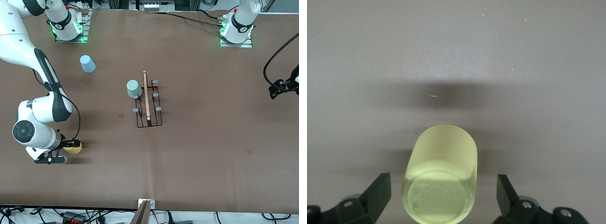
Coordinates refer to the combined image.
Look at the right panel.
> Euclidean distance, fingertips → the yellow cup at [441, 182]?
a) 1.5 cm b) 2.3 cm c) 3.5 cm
c
